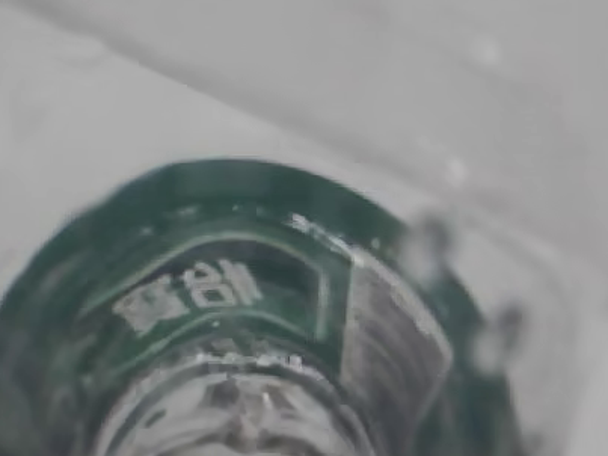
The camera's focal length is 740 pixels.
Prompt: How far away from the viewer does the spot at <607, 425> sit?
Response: The spot at <607, 425> sits about 41.2 cm away.

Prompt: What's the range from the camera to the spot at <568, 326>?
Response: Looks like 45.7 cm.

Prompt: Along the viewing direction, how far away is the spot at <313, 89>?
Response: Maybe 53.6 cm.

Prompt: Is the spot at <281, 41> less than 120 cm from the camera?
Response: yes

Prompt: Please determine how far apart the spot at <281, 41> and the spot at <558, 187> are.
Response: That's roughly 20.9 cm.

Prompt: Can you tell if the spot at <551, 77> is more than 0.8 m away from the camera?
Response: no

